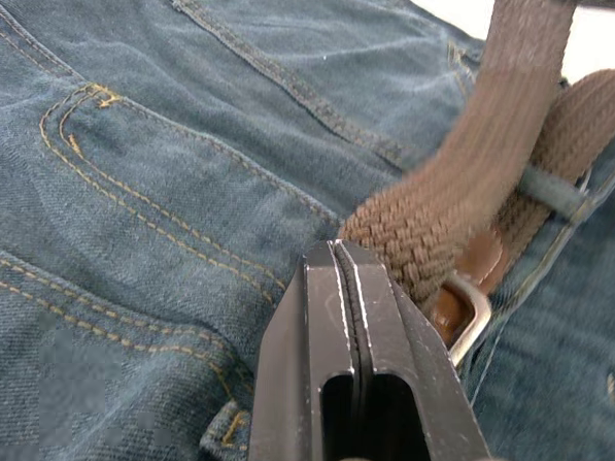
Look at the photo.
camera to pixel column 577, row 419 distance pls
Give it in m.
0.104 meters
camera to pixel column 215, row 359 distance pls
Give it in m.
0.096 meters
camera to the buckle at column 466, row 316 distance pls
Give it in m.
0.101 meters
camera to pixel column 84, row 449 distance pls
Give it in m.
0.080 meters
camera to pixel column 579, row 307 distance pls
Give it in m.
0.126 meters
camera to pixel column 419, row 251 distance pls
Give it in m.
0.094 meters
